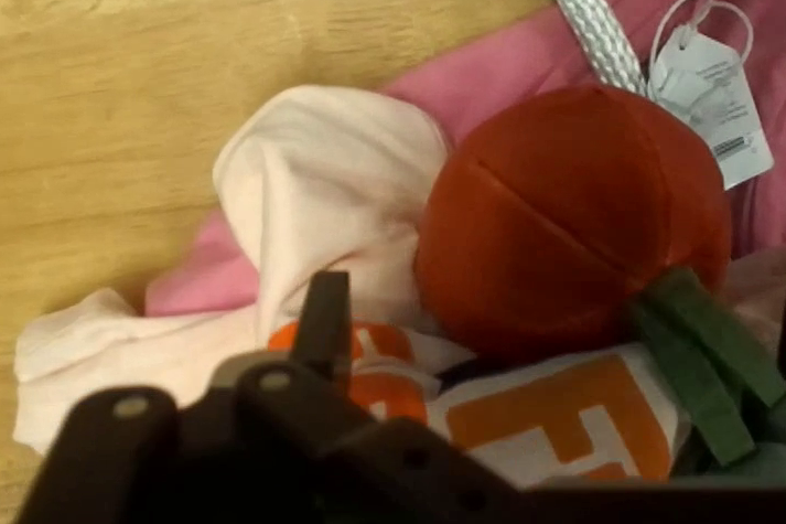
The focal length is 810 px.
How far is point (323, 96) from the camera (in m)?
0.241
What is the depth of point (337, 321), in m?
0.135
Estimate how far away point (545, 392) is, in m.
0.172
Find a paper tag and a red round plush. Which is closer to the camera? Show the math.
Paper tag: pixel (700, 77), depth ≈ 24.4 cm
Red round plush: pixel (577, 202), depth ≈ 18.4 cm
Depths: 18.4 < 24.4
Closer to the camera: red round plush
